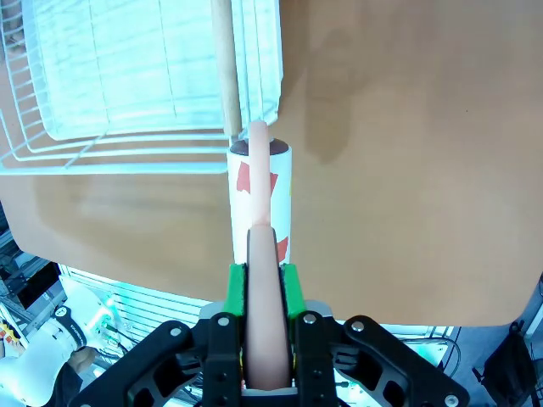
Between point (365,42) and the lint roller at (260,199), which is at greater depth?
Point (365,42)

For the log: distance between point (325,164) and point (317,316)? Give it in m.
0.260 meters

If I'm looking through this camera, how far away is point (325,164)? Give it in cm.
35.1 centimeters

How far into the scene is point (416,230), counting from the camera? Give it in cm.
35.2 centimeters

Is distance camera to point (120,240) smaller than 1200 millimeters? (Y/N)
Y

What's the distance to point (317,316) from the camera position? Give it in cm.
11.2 centimeters

